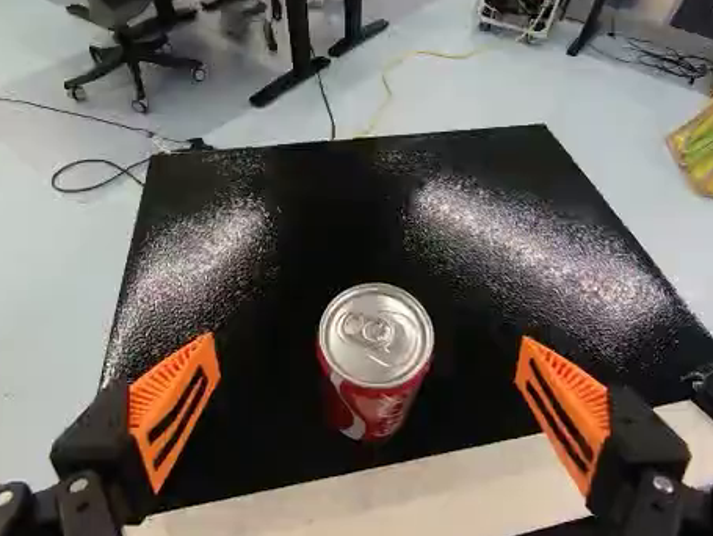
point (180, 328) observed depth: 29.0 centimetres
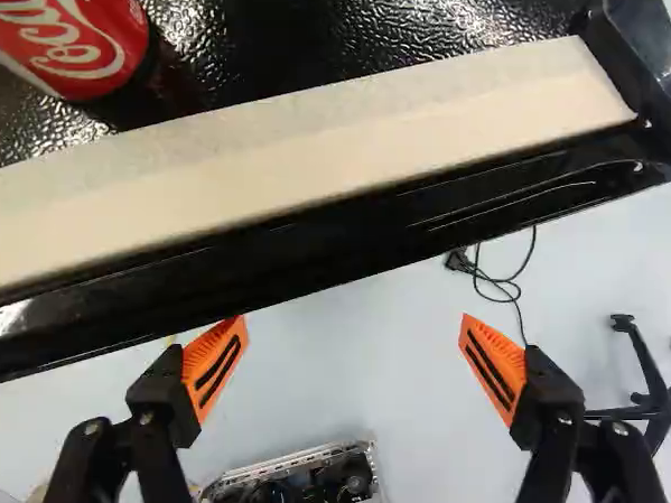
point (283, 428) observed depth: 89.0 centimetres
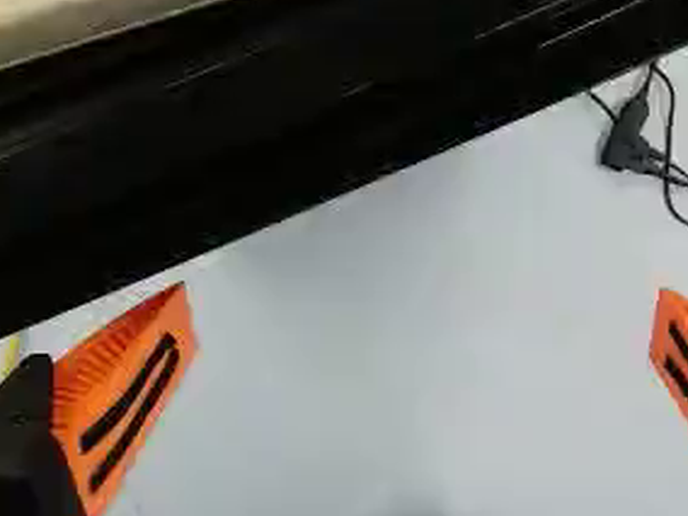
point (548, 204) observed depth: 91.5 centimetres
